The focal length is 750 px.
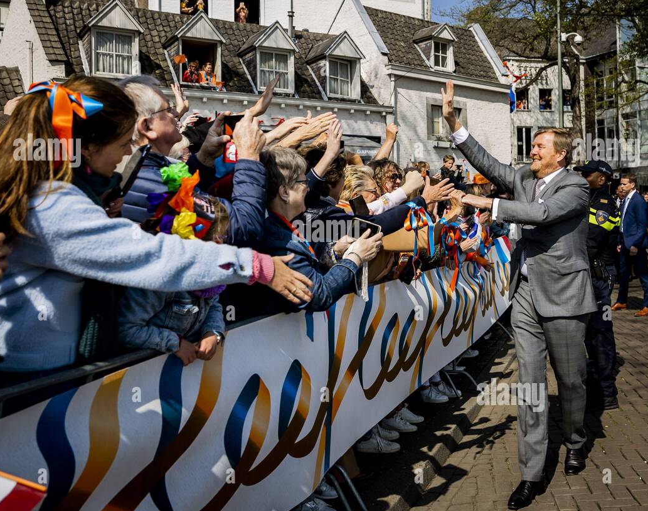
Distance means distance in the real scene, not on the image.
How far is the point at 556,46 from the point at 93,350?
3681cm

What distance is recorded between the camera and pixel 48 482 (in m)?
2.15

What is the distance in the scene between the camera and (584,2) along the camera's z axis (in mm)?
22780

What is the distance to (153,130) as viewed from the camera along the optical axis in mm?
3485

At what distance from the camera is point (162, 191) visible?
3025mm

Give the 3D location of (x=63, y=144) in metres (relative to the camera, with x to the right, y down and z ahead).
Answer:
(-0.82, -0.35, 2.36)

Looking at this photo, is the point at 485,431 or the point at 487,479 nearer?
the point at 487,479

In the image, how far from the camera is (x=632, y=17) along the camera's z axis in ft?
73.8

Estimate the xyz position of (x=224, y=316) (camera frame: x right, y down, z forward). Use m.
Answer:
(-0.48, 0.30, 3.62)

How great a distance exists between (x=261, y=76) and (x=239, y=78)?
33.4 inches

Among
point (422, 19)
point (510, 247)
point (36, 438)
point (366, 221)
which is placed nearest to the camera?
point (36, 438)

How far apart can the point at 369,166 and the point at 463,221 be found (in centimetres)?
168

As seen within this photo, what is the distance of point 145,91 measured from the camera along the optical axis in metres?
3.51

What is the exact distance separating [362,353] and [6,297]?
276cm

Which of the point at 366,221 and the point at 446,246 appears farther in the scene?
the point at 446,246

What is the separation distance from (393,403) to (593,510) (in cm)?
153

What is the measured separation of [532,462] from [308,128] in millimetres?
2538

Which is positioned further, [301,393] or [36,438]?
[301,393]

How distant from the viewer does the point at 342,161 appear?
5095 mm

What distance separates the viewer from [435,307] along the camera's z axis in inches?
258

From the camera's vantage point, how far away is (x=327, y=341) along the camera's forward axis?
414 centimetres

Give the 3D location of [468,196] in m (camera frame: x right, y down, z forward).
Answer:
(0.95, -0.39, 4.91)

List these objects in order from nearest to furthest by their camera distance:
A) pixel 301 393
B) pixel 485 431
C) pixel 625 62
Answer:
pixel 301 393
pixel 485 431
pixel 625 62
